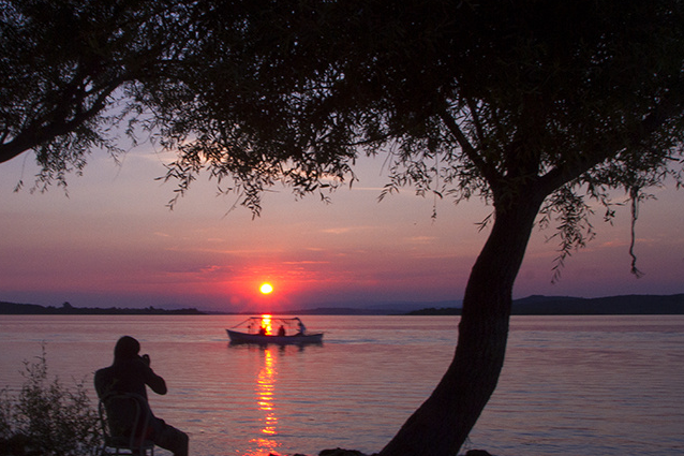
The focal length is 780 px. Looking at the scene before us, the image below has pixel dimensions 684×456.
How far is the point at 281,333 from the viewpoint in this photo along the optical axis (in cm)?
6171

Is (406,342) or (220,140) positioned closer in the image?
(220,140)

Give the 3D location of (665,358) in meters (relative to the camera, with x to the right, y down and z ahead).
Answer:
(16.93, 6.91, 42.16)

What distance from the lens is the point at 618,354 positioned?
46820mm

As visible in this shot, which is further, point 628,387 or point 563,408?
point 628,387

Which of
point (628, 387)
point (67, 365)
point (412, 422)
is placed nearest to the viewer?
point (412, 422)

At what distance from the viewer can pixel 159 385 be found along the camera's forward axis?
7.71 meters

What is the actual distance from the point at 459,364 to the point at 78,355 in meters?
44.0

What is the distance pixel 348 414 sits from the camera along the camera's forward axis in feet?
65.7

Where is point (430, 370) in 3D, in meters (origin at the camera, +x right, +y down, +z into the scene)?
(3.98, 6.48, 35.54)

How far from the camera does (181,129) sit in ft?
21.6

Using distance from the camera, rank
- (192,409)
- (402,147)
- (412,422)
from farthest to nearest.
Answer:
(192,409), (402,147), (412,422)

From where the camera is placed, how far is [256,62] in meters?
4.93

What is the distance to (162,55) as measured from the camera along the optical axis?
19.6 feet

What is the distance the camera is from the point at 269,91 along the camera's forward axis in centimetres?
489

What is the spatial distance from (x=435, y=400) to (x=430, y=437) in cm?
23

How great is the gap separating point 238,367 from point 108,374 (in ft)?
105

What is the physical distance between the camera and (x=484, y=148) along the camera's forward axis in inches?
193

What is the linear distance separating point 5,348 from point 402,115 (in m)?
54.0

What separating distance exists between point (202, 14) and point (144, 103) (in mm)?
2157

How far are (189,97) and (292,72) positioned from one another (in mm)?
1659

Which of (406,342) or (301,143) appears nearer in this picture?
(301,143)

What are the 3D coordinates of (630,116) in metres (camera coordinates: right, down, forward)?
(1.65, -0.64, 4.63)
